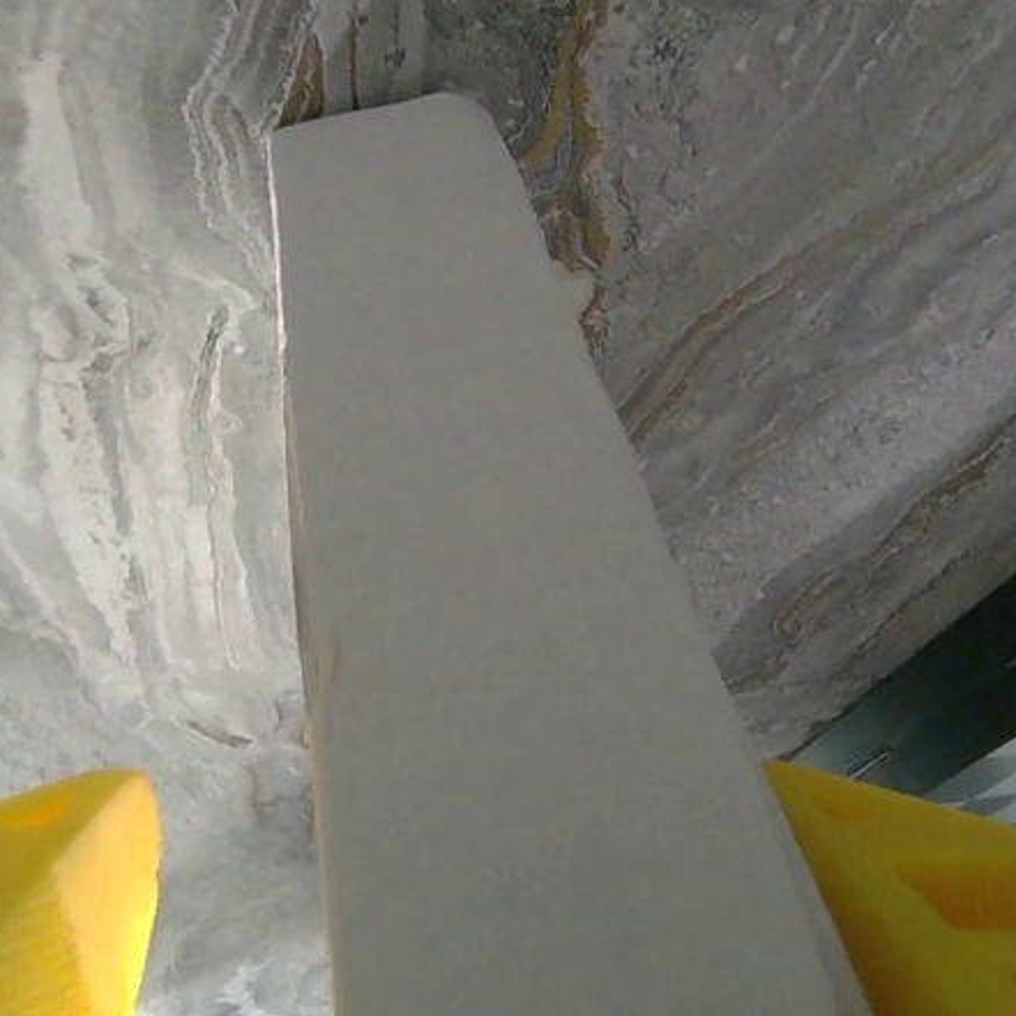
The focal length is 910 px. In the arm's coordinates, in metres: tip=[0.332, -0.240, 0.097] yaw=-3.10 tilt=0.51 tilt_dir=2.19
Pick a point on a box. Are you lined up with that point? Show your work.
Box: pixel (475, 611)
Going straight down, the gripper lands at: (279, 318)
Offset right in the picture ≈ 0.005 m
Offset up in the picture ≈ 0.031 m, after correcting for the viewing angle (in raw pixels, the point is below the landing spot)
Picture right, in the arm's axes = (cos(yaw), sin(yaw)) = (cos(-3.10), sin(-3.10)) = (-0.999, -0.042)
Picture up, in the arm's axes = (-sin(yaw), cos(yaw)) = (0.042, -0.999)
Move = offset right · picture right + offset up · picture up = 0.005 · (-0.999, -0.042) + 0.031 · (0.042, -0.999) = (-0.004, -0.031) m
Target = tip + move = (0.332, -0.240) + (-0.004, -0.031) = (0.328, -0.271) m
Distance to move = √((-0.004)² + (-0.031)²) = 0.031 m
Lined up (within 0.02 m)? 0.031 ≥ 0.02, so no
